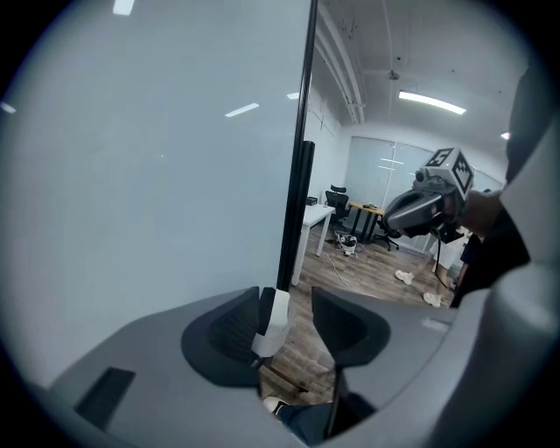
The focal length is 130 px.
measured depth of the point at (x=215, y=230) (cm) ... 11
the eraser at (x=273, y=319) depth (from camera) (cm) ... 14
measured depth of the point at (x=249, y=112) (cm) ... 9
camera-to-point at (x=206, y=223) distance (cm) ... 10
